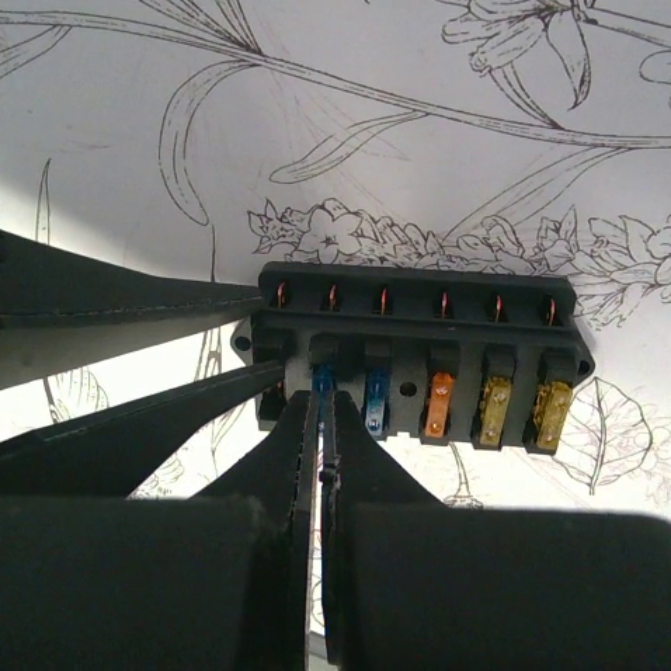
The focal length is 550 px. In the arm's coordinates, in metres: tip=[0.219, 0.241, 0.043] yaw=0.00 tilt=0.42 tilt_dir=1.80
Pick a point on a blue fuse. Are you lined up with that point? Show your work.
Blue fuse: at (376, 379)
Where the gripper would land: (312, 378)
Error right in the picture ≈ 0.018 m
Error up in the picture ≈ 0.002 m
Picture right, in the arm's axes = (cos(yaw), sin(yaw)) = (cos(0.00), sin(0.00)) = (1.000, 0.000)
Picture up, in the arm's axes = (-sin(yaw), cos(yaw)) = (0.000, 1.000)
Move = error right · picture right + error up · picture up = 0.018 · (1.000, 0.000) + 0.002 · (0.000, 1.000) = (0.018, 0.002) m
Target = tip + move = (0.219, 0.241) + (0.018, 0.002) = (0.237, 0.243) m
Distance to move = √(0.018² + 0.002²) = 0.018 m
Lined up (within 0.02 m)? 0.018 < 0.02, so yes
